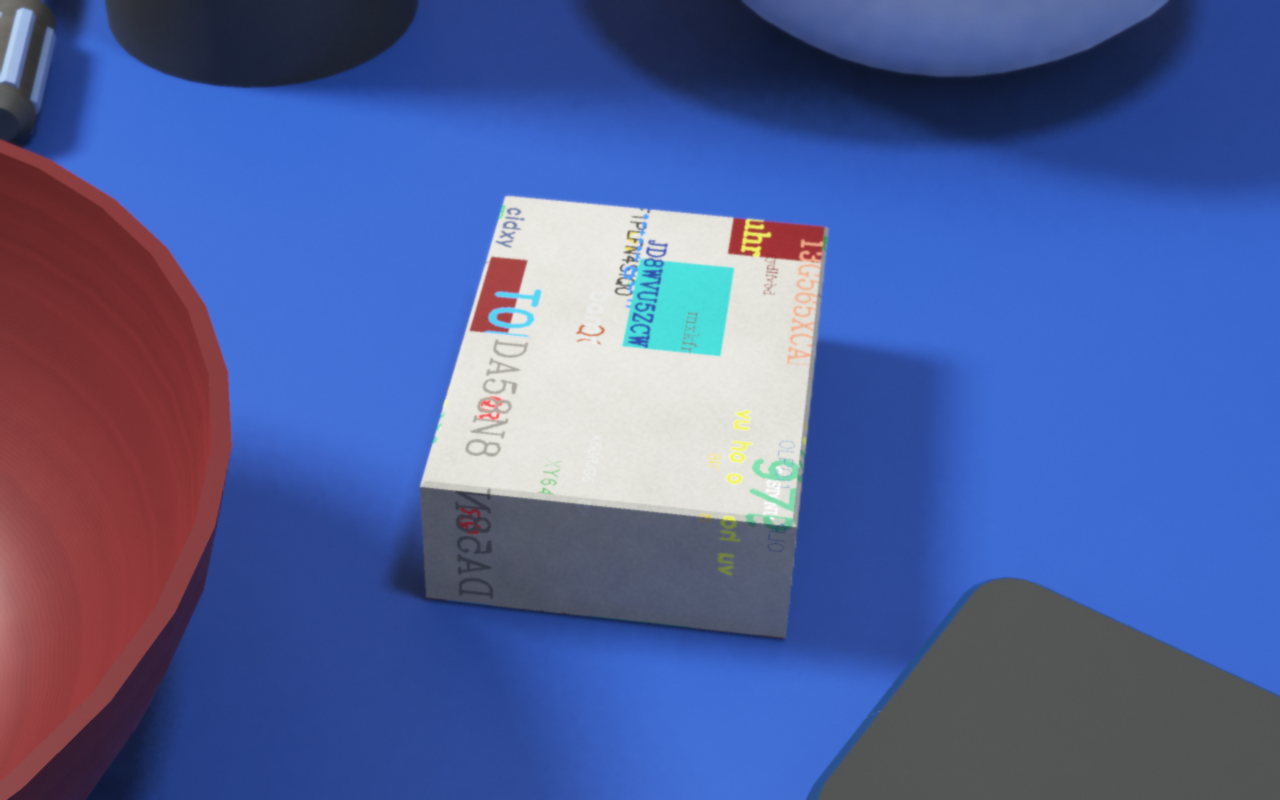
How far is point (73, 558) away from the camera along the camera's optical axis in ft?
1.24

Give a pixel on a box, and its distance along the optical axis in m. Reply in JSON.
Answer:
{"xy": [629, 418], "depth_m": 0.392}

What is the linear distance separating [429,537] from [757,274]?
0.09 metres

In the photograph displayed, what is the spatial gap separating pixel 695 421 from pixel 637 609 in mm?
35

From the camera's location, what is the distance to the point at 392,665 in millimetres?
386

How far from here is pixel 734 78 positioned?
528 mm

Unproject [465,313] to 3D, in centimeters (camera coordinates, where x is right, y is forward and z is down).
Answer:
(-3.6, 45.9, -1.8)

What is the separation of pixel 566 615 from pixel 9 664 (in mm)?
96

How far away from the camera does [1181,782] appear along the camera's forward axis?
36.1 cm

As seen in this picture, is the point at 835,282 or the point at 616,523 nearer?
the point at 616,523

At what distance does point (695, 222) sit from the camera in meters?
0.44

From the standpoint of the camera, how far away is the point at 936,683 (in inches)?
14.77

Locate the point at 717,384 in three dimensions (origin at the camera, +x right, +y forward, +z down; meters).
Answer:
(0.014, 0.400, -0.003)

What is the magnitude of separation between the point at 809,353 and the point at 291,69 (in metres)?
0.17

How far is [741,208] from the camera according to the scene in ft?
1.60

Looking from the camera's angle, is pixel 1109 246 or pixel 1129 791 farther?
pixel 1109 246

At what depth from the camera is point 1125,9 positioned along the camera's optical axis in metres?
0.49

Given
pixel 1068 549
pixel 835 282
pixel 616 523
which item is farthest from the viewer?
pixel 835 282
